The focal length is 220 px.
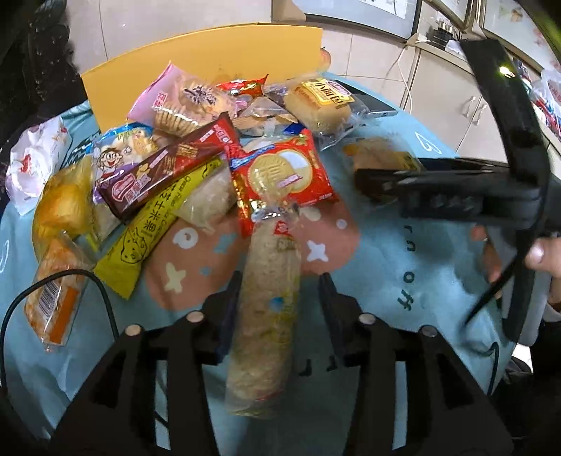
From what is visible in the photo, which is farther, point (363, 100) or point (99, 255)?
point (363, 100)

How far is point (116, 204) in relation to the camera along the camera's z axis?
0.385ft

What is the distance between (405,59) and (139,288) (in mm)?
1223

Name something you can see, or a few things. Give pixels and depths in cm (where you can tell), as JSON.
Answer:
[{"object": "long rice roll", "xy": [265, 316], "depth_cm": 8.9}, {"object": "yellow board", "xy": [196, 67], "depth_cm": 19.4}, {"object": "black cable", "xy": [69, 272]}, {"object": "blue cloth", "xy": [403, 253], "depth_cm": 14.0}, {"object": "orange bag", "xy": [60, 207]}, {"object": "red cracker pack", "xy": [284, 172], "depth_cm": 13.8}]

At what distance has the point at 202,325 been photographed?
0.231ft

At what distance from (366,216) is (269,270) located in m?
0.10

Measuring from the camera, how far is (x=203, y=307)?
0.08 m

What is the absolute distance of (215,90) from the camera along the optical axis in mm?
172

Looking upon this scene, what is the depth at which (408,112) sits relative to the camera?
91.2 centimetres

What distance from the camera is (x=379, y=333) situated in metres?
0.06

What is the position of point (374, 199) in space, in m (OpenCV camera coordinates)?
(0.079, -0.021, 0.168)

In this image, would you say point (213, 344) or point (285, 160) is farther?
point (285, 160)

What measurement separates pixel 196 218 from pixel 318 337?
4.18 inches

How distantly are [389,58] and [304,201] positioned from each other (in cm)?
100.3

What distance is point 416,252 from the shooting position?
0.14 metres

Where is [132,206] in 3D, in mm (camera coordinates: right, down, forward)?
(-103, -12, 124)

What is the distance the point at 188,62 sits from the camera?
0.604 ft

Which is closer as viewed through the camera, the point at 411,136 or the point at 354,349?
the point at 354,349
